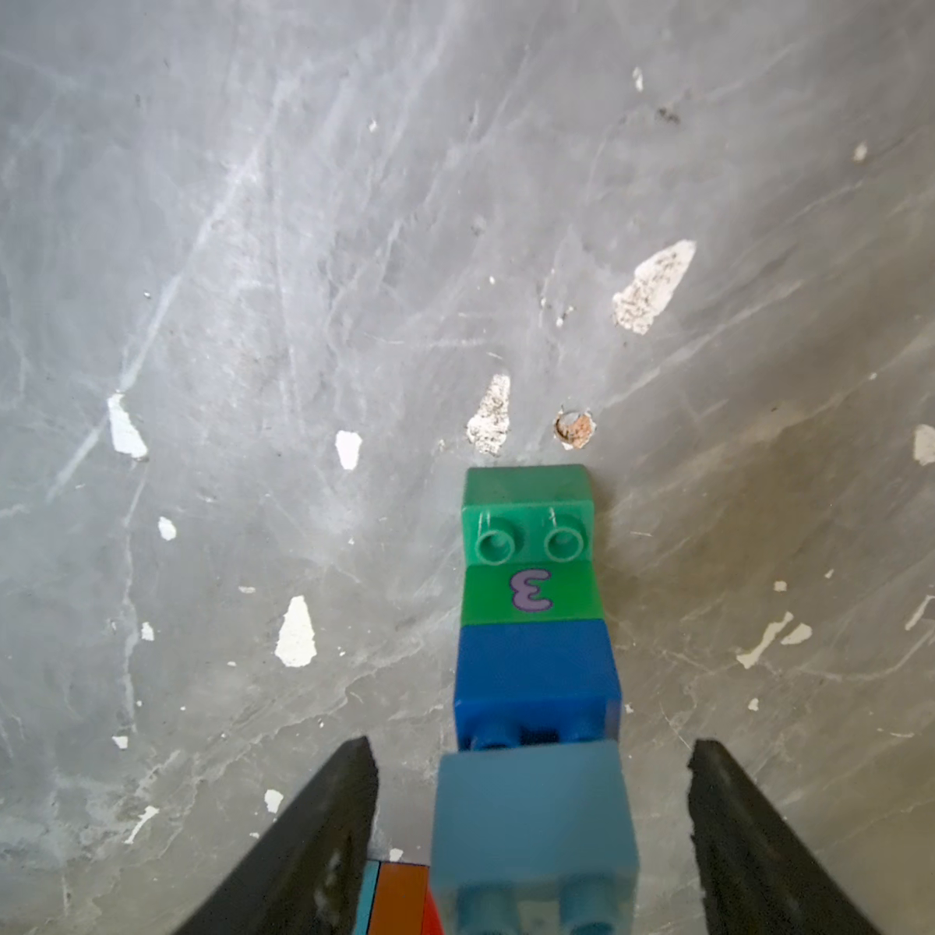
<question>What's the distance between the gripper's fingertips and the light blue square plastic brick at [531, 816]? [centimetres] Digits only.</question>
<answer>0.8</answer>
